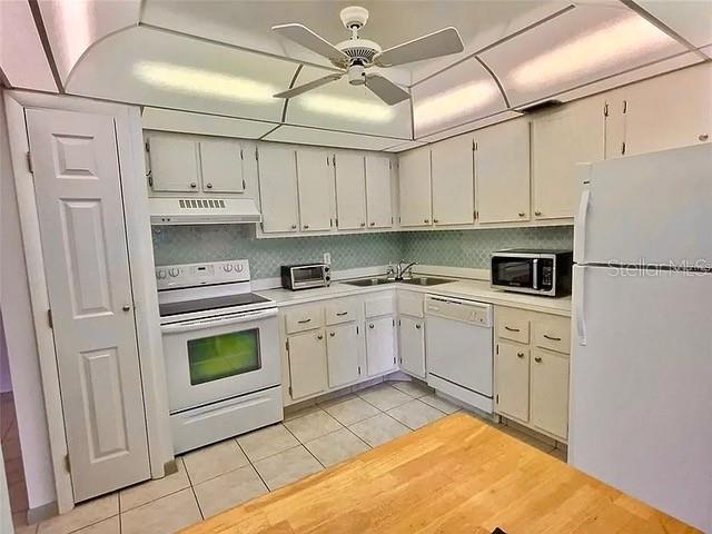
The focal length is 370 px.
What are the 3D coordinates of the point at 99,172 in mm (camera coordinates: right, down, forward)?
(-1451, -532, 2117)

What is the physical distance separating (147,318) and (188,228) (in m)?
1.04

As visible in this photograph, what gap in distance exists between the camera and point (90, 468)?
217cm

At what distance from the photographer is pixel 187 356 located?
8.38 feet

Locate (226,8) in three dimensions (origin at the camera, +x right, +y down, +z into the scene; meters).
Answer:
(-0.61, -1.21, 1.75)

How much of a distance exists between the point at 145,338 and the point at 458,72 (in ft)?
8.67

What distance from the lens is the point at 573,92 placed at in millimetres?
2303

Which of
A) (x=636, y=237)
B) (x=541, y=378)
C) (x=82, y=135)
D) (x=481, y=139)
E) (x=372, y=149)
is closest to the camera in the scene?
(x=636, y=237)

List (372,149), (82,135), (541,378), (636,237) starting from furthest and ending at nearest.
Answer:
1. (372,149)
2. (541,378)
3. (82,135)
4. (636,237)

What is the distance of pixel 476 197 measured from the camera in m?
3.15

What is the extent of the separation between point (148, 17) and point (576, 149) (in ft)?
8.31

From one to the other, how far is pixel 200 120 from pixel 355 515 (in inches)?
100

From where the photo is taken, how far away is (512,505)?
3.11 ft

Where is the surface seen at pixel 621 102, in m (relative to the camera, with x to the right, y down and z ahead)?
(1.58, -0.98, 2.22)

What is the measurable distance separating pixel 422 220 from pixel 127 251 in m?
2.51

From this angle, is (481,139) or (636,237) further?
(481,139)

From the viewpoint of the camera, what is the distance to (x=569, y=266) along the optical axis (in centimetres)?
262

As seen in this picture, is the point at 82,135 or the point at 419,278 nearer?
the point at 82,135

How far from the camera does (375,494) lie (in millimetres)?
1003

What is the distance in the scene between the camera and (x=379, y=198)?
383cm

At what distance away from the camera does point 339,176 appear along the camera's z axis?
11.7ft

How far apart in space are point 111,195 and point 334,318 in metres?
1.83

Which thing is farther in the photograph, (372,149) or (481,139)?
(372,149)
